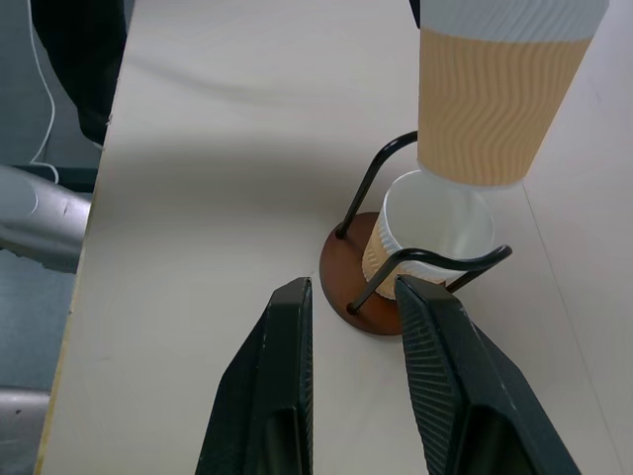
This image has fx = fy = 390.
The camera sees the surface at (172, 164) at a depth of 33.5cm.
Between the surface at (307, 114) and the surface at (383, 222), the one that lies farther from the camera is the surface at (307, 114).
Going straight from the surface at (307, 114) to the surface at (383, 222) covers 19.0cm.
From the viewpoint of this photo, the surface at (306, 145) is 36.5cm away.
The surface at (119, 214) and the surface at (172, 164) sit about 6.2cm from each other.
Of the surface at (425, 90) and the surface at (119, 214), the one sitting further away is the surface at (119, 214).
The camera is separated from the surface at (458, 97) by 16.6cm.
